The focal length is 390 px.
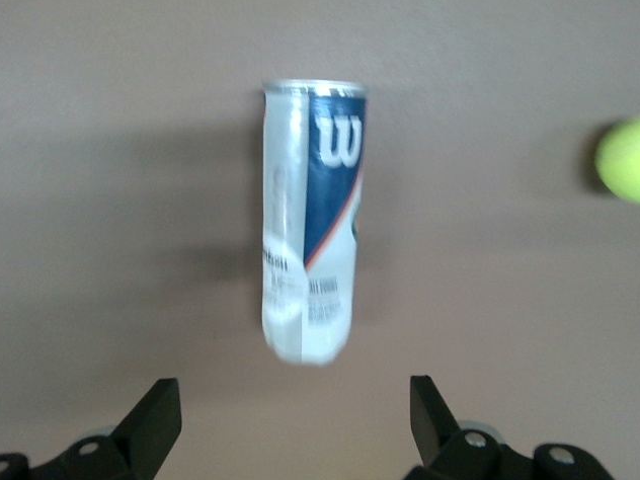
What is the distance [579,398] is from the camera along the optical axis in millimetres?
407

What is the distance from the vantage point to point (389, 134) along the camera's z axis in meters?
0.316

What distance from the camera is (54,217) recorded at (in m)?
0.333

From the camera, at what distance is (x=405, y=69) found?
0.300 metres

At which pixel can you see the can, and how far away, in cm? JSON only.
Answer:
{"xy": [311, 220], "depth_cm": 26.0}

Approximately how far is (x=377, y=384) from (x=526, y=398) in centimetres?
15.9

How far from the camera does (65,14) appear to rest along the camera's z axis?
0.284 metres

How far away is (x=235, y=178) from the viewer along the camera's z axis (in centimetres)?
32.6

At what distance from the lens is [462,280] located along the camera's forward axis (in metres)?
0.360

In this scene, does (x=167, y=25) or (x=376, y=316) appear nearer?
(x=167, y=25)

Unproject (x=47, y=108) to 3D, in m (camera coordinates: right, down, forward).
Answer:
(-0.214, -0.103, 0.305)

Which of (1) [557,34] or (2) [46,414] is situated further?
(2) [46,414]

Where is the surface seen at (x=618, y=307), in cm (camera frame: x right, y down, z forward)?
(28.7, 6.5, 37.2)

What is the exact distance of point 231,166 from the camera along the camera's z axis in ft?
1.058

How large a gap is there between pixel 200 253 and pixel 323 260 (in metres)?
0.132

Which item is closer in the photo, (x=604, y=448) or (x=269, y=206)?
(x=269, y=206)

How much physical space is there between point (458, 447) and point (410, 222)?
0.830 feet

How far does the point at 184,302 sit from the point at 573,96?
0.374m
